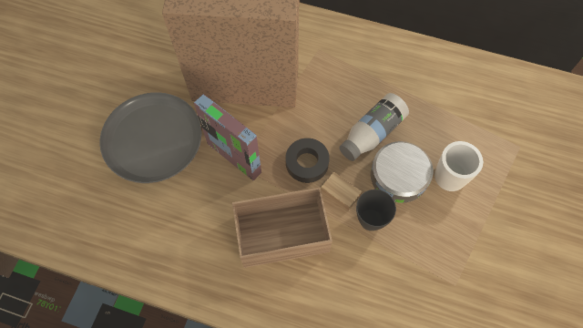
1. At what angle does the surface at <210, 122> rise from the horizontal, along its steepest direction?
roughly 89°
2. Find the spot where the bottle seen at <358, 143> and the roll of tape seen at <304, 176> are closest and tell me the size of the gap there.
roughly 1.7 centimeters
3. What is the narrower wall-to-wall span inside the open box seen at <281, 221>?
roughly 7.1 centimeters
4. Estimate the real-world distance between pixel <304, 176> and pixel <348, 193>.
roughly 6.7 centimeters
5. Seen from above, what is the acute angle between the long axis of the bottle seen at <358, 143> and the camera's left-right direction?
roughly 45°
